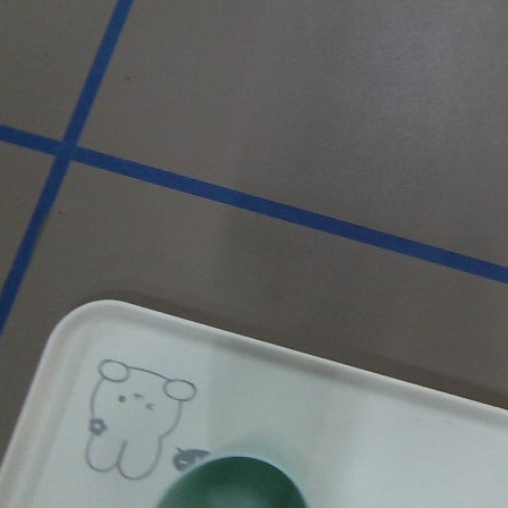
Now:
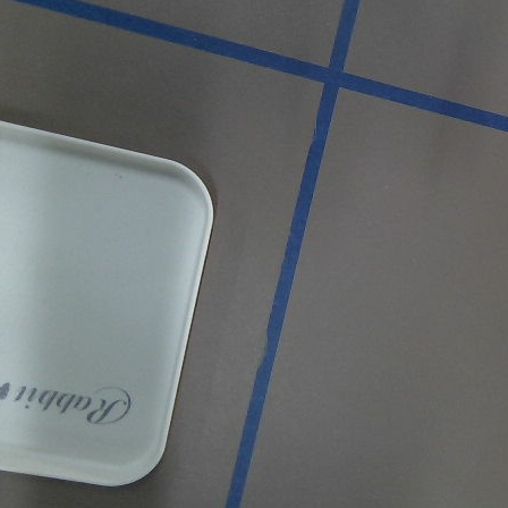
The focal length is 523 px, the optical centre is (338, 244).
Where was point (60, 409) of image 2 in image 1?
out of view
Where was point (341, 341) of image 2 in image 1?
out of view
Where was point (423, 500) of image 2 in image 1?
out of view
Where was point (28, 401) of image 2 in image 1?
out of view
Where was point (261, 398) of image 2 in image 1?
out of view
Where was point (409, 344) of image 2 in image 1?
out of view
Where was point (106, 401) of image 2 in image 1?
out of view
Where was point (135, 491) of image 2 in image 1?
out of view
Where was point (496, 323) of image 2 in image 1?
out of view
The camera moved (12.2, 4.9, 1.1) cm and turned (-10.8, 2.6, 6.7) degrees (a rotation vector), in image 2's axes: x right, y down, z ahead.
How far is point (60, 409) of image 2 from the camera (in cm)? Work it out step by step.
In image 1: out of view, so can't triangulate
Estimated depth ≈ 35.3 cm
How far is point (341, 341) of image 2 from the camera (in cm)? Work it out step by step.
In image 1: out of view, so can't triangulate
Estimated depth ≈ 37.4 cm
